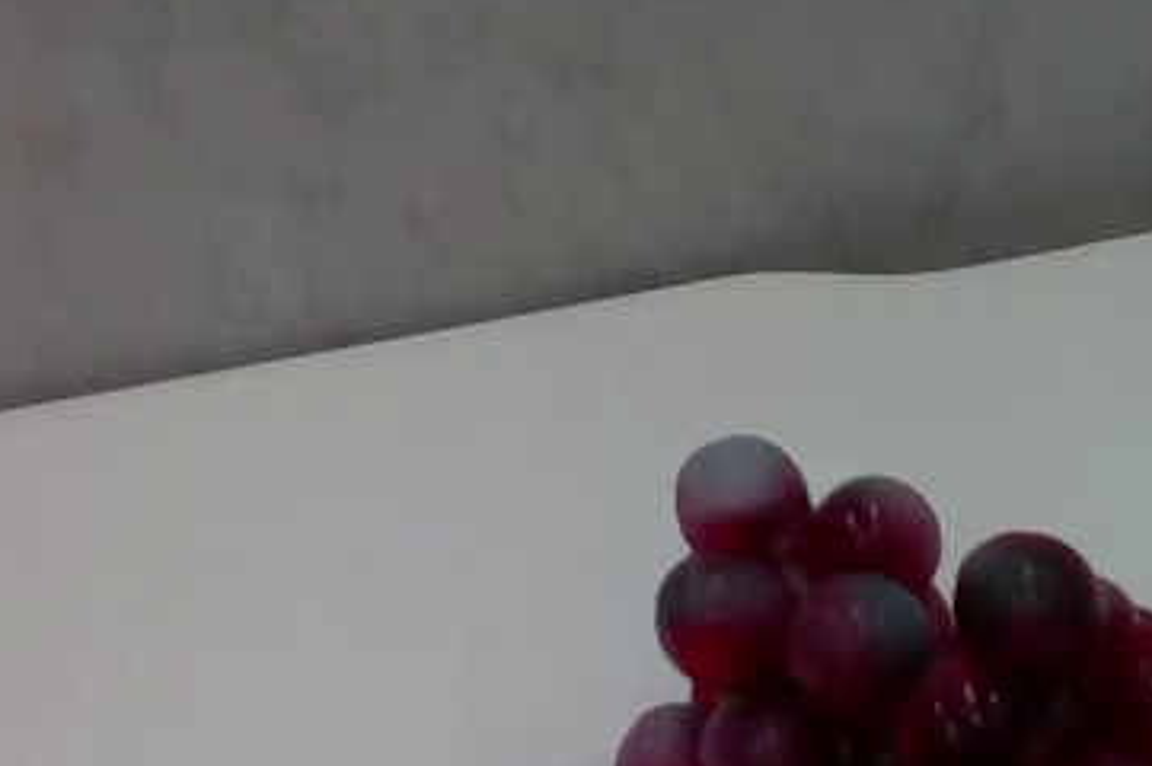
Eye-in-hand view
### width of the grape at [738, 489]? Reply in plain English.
I'd estimate 17 millimetres.

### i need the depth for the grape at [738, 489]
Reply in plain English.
That's 242 millimetres.

